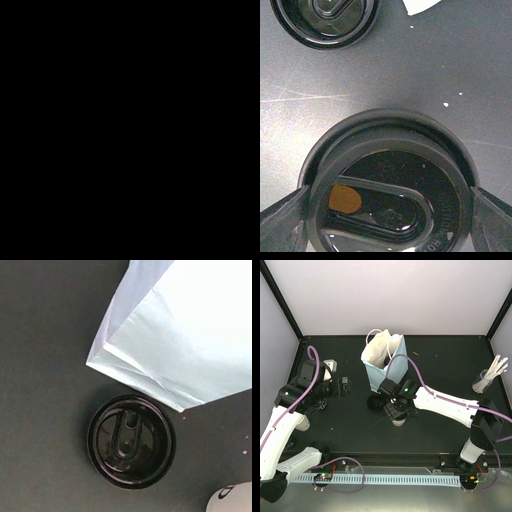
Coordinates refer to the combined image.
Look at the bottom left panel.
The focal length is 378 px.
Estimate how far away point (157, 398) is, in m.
0.389
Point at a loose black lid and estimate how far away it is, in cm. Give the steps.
Pixel: (131, 441)
Endpoints: (98, 409), (164, 475)
Size in the image = √((164 - 98)² + (475 - 409)²) = 93 px
Physical size ≈ 8.9 cm
Depth = focal length · physical size / size in the image = 378 · 8.9 / 93 = 36.2 cm
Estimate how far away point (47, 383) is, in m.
0.371
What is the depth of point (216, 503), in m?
0.364
